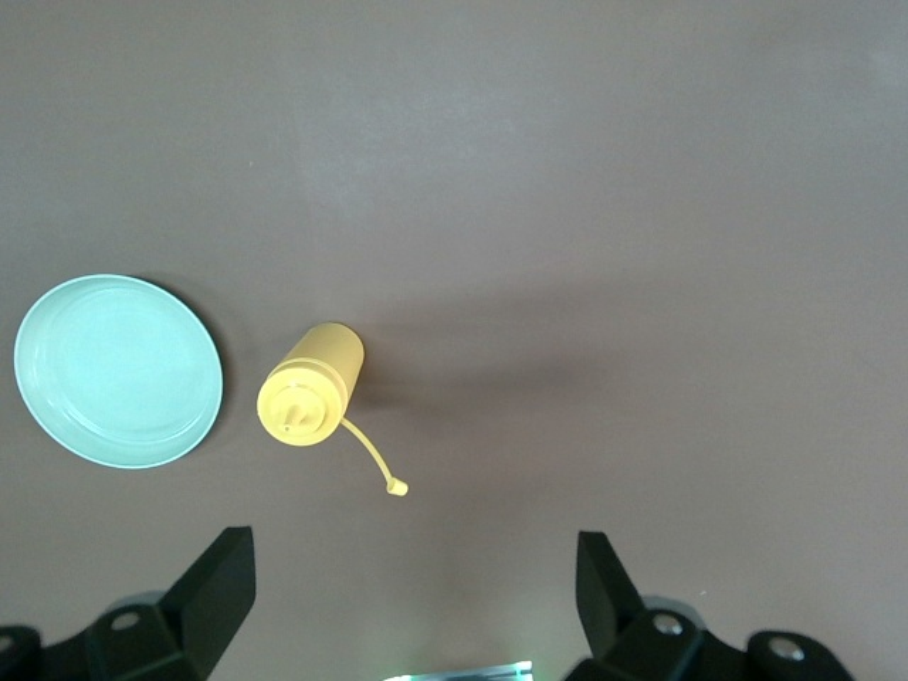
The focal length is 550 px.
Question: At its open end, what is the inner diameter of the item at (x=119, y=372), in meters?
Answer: 0.18

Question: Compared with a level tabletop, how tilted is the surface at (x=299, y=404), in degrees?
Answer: 11

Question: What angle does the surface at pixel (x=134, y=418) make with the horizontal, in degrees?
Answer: 2

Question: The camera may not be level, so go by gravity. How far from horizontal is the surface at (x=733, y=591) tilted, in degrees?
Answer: 0

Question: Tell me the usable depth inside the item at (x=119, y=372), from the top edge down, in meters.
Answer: 0.02

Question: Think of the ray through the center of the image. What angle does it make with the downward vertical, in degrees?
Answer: 14

